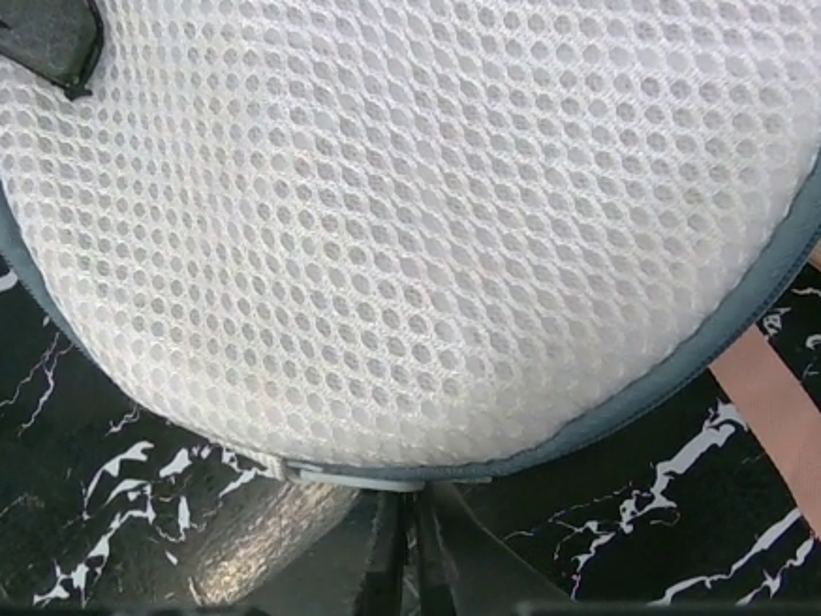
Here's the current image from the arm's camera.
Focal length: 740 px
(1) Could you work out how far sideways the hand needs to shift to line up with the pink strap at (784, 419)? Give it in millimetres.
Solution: 122 mm to the right
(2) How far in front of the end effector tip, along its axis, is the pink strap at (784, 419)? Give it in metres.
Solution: 0.062 m
